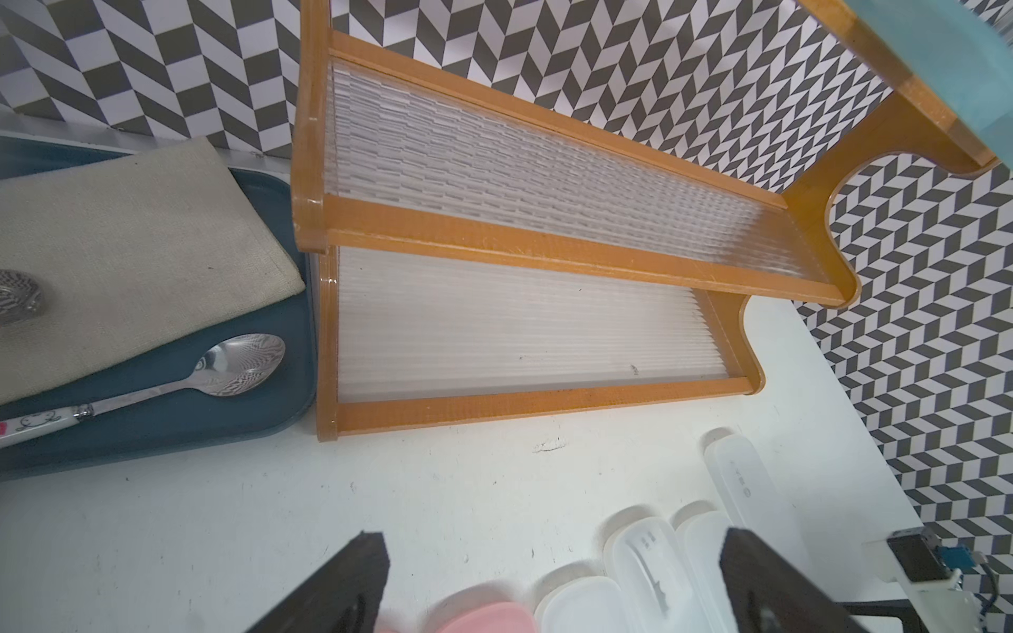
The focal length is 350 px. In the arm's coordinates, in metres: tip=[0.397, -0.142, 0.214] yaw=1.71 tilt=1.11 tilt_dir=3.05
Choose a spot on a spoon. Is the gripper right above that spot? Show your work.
Spoon: pixel (240, 361)
Going straight down, the gripper lands at: (415, 571)
Error right in the picture ≈ -0.136 m
Error up in the picture ≈ 0.108 m
Picture right, in the arm's axes = (cos(yaw), sin(yaw)) = (cos(1.71), sin(1.71)) = (-0.139, 0.990)
Picture up, in the arm's axes = (-sin(yaw), cos(yaw)) = (-0.990, -0.139)
Move = error right × picture right + error up × picture up = -0.136 × (-0.139, 0.990) + 0.108 × (-0.990, -0.139) = (-0.088, -0.150) m
New position = tip + move = (0.397, -0.142) + (-0.088, -0.150) = (0.309, -0.292) m
Distance to move = √((-0.088)² + (-0.150)²) = 0.174 m
Lined up (within 0.02 m)? 0.174 ≥ 0.02, so no
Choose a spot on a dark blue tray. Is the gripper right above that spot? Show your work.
Dark blue tray: pixel (181, 420)
Going straight down, the gripper lands at: (415, 571)
Error right in the picture ≈ -0.156 m
Error up in the picture ≈ 0.072 m
Picture right, in the arm's axes = (cos(yaw), sin(yaw)) = (cos(1.71), sin(1.71)) = (-0.139, 0.990)
Picture up, in the arm's axes = (-sin(yaw), cos(yaw)) = (-0.990, -0.139)
Move = error right × picture right + error up × picture up = -0.156 × (-0.139, 0.990) + 0.072 × (-0.990, -0.139) = (-0.050, -0.164) m
New position = tip + move = (0.397, -0.142) + (-0.050, -0.164) = (0.347, -0.306) m
Distance to move = √((-0.050)² + (-0.164)²) = 0.171 m
Lined up (within 0.02 m)? 0.171 ≥ 0.02, so no
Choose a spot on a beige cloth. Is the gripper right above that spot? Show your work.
Beige cloth: pixel (142, 240)
Going straight down, the gripper lands at: (415, 571)
Error right in the picture ≈ -0.217 m
Error up in the picture ≈ 0.177 m
Picture right, in the arm's axes = (cos(yaw), sin(yaw)) = (cos(1.71), sin(1.71)) = (-0.139, 0.990)
Picture up, in the arm's axes = (-sin(yaw), cos(yaw)) = (-0.990, -0.139)
Move = error right × picture right + error up × picture up = -0.217 × (-0.139, 0.990) + 0.177 × (-0.990, -0.139) = (-0.145, -0.239) m
New position = tip + move = (0.397, -0.142) + (-0.145, -0.239) = (0.252, -0.381) m
Distance to move = √((-0.145)² + (-0.239)²) = 0.280 m
Lined up (within 0.02 m)? 0.280 ≥ 0.02, so no
